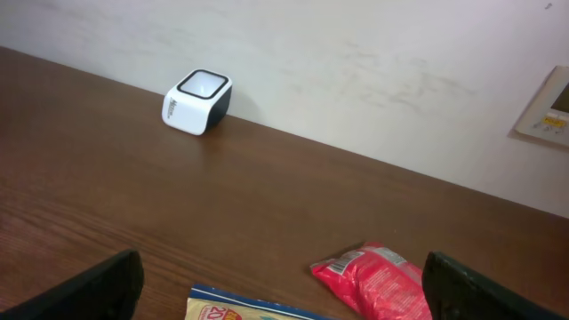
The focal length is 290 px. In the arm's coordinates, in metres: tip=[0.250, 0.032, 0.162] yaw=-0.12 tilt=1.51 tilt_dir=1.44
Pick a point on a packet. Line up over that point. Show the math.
Packet: at (370, 276)
Where the gripper would land: below the picture
Error right in the picture ≈ 0.119 m
Error up in the picture ≈ 0.126 m
Picture right, in the arm's axes = (cos(yaw), sin(yaw)) = (cos(-0.12), sin(-0.12)) = (0.993, -0.120)
Picture up, in the arm's axes = (-sin(yaw), cos(yaw)) = (0.120, 0.993)
Move = error right · picture right + error up · picture up = 0.119 · (0.993, -0.120) + 0.126 · (0.120, 0.993) = (0.133, 0.111) m
Goal = tip + move = (0.250, 0.032) + (0.133, 0.111) = (0.383, 0.143) m
Length of the move = √(0.133² + 0.111²) = 0.173 m
Lined up to begin with (within 0.02 m)? 0.173 ≥ 0.02, so no
